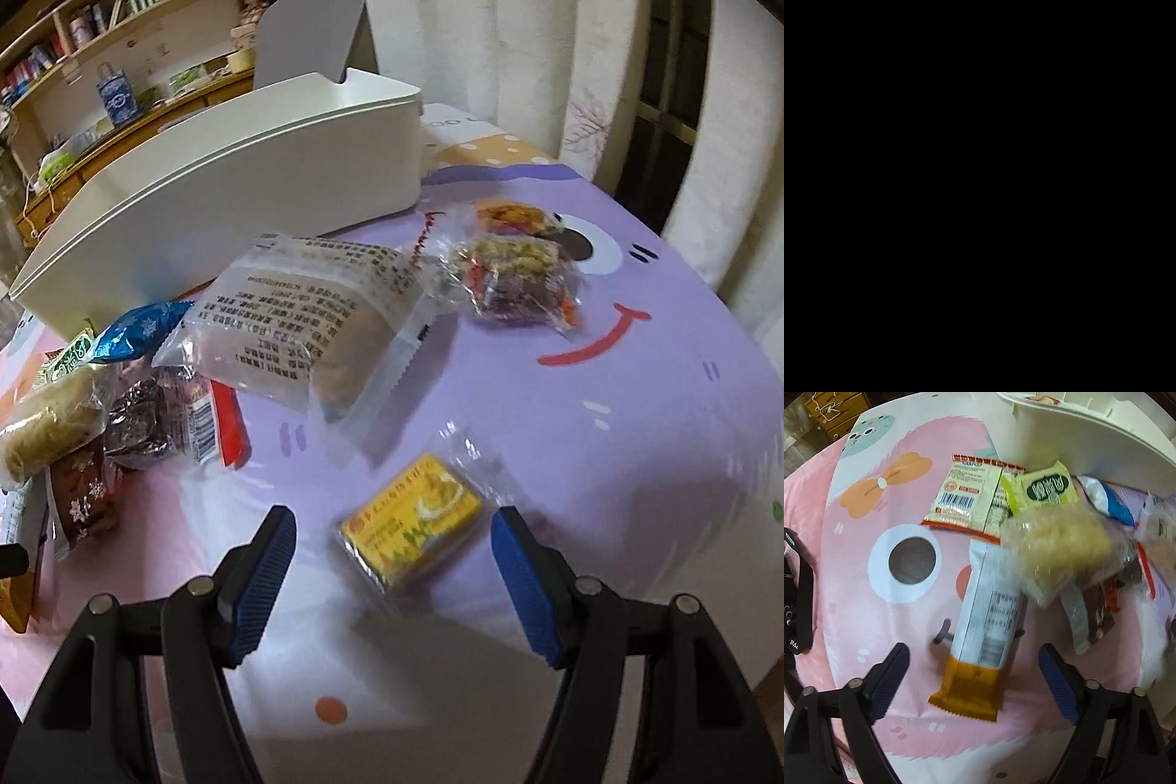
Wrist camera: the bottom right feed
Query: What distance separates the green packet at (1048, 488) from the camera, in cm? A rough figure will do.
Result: 13 cm, roughly.
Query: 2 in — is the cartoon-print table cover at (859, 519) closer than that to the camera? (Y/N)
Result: N
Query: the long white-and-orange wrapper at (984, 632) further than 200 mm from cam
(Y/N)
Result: N
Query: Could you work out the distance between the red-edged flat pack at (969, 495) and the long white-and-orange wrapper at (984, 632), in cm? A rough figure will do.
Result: I'd say 11 cm.
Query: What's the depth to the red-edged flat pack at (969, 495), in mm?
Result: It's roughly 136 mm from the lens.
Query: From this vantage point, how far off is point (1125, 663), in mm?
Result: That's 133 mm.
